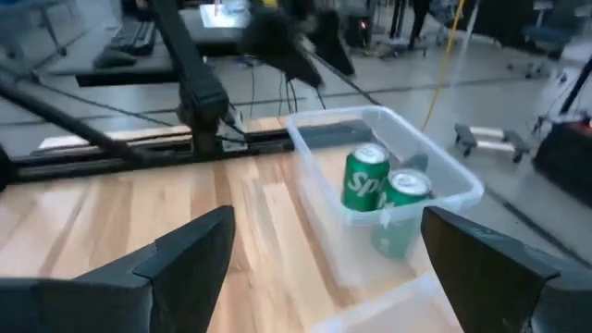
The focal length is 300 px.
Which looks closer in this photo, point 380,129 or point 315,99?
point 380,129

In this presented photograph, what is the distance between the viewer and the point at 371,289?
15.73 inches

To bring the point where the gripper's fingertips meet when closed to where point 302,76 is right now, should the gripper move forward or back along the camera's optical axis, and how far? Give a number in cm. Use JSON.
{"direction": "forward", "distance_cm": 22.7}

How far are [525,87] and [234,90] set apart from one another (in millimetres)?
3669

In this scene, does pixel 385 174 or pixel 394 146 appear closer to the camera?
pixel 385 174

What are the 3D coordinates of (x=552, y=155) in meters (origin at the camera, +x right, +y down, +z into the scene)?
(1.810, -0.092, 2.116)

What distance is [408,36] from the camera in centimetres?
497.6

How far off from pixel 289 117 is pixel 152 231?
0.283 m

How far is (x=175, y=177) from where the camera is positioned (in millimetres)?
591

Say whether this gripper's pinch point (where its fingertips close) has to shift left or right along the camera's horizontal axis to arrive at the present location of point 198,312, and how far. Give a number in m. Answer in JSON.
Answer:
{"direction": "left", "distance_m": 0.037}

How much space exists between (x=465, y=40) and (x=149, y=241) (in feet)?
22.243

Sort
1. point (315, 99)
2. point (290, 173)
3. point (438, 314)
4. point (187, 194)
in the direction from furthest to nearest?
point (315, 99) > point (290, 173) > point (187, 194) > point (438, 314)

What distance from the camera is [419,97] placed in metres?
3.405

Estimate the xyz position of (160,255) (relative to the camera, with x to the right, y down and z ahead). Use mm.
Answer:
(-31, 20, 67)

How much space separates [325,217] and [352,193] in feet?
0.256

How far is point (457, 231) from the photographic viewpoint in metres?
0.085

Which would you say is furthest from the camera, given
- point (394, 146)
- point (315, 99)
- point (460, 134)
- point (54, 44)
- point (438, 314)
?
point (54, 44)

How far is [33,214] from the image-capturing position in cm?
49.2

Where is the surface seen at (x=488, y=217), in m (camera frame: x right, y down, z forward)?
(1.155, 0.300, 1.811)

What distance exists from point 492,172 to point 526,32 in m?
3.500

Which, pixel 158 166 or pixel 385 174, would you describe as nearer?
pixel 385 174

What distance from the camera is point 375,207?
0.460 meters

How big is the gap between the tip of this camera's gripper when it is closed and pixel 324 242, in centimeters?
36.9

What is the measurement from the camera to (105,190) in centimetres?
55.0

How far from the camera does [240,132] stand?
2.245 ft

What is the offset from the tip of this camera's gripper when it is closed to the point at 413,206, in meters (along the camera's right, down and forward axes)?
(0.109, 0.022, 0.205)
